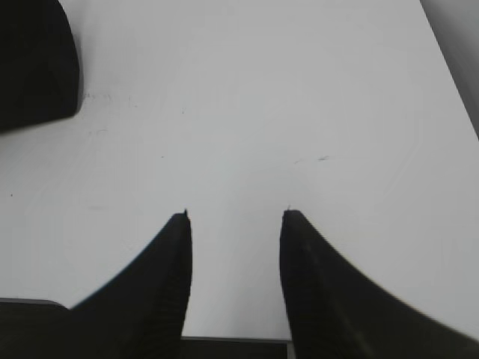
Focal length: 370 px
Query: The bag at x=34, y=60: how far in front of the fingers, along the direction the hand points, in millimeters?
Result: 245 millimeters.
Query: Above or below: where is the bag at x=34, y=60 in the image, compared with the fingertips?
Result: Above.
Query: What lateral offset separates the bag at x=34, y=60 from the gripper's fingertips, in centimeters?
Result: Left: 17.7 centimeters.
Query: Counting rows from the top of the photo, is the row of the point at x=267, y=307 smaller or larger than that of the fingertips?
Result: Larger.
